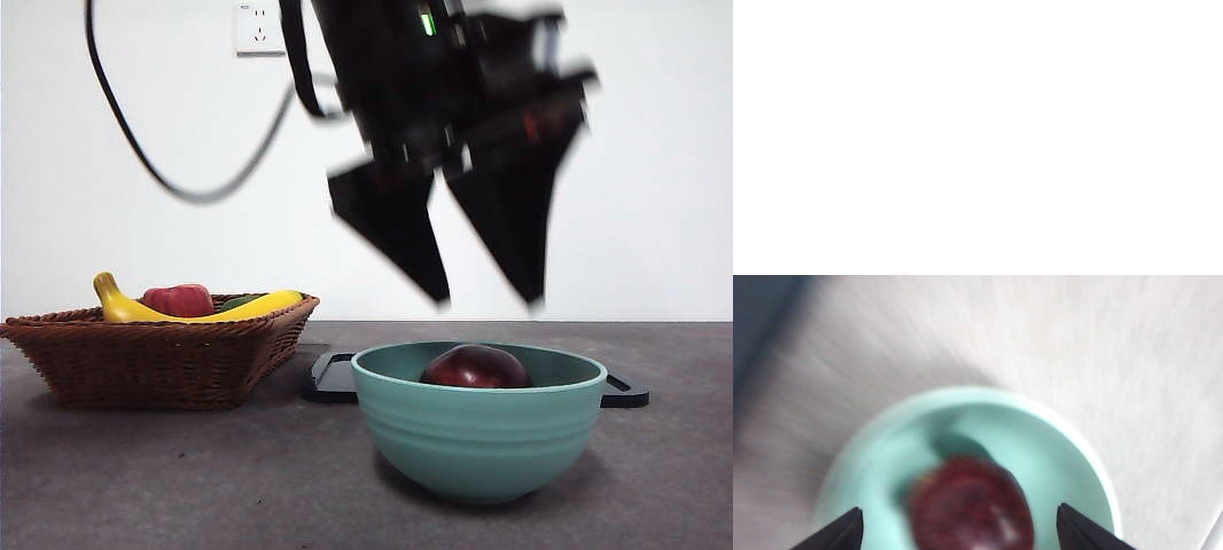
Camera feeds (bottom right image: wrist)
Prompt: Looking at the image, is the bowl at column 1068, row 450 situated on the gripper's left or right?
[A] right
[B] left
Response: A

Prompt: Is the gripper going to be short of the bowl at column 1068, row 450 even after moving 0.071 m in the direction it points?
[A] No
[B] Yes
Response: A

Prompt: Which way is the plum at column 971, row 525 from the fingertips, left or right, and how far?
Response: Right 0.003 m.

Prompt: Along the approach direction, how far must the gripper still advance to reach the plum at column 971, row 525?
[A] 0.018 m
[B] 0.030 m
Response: A

